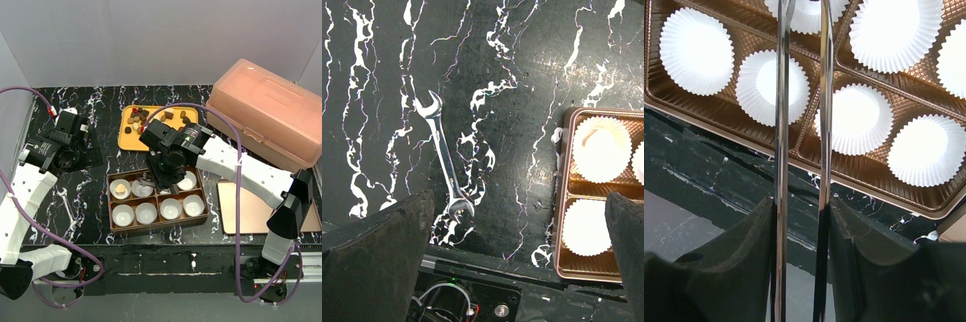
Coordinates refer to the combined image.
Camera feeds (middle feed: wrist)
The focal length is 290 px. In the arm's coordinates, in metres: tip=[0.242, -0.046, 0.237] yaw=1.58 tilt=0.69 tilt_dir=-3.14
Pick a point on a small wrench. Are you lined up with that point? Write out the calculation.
Small wrench: pixel (445, 164)
Going straight down, the gripper lands at: (520, 144)
Gap right in the image ≈ -0.096 m
Gap up in the image ≈ -0.026 m
Image right, in the arm's axes = (cos(yaw), sin(yaw)) = (cos(1.58), sin(1.58)) = (-0.009, 1.000)
Image up, in the arm's axes = (-sin(yaw), cos(yaw)) = (-1.000, -0.009)
Move = gap right * image right + gap up * image up = -0.096 * (-0.009, 1.000) + (-0.026) * (-1.000, -0.009) = (0.027, -0.096) m
Goal = tip + move = (0.242, -0.046) + (0.027, -0.096) = (0.269, -0.142) m
Distance to move = sqrt(0.027^2 + (-0.096)^2) = 0.100 m
Lined up (within 0.02 m)? 0.100 >= 0.02, so no
